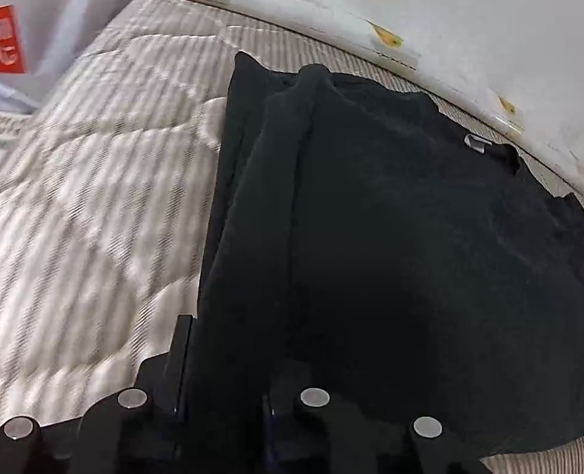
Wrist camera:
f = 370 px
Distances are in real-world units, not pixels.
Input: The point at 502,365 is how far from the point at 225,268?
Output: 16.9 centimetres
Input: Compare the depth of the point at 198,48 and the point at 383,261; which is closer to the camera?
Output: the point at 383,261
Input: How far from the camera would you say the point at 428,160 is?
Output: 26.4 centimetres
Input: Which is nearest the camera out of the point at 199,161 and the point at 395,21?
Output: the point at 199,161
